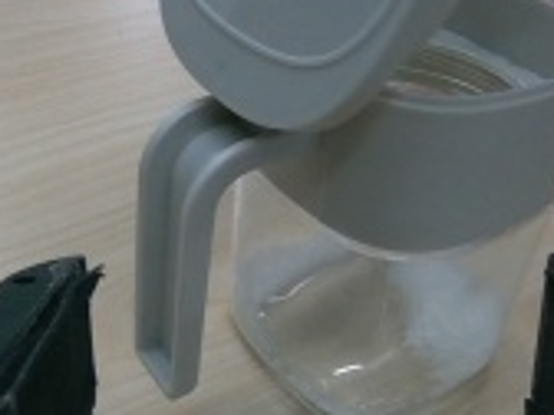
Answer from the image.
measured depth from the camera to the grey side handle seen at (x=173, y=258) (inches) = 6
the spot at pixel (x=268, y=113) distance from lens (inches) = 5
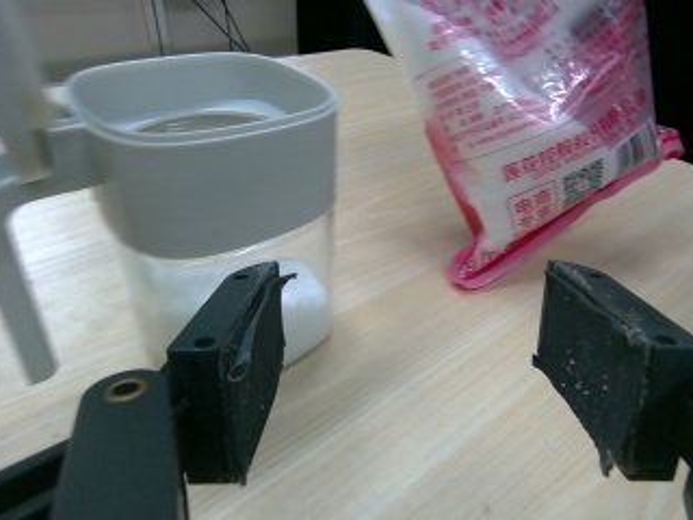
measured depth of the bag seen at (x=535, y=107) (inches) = 8
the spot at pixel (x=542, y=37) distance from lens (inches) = 8
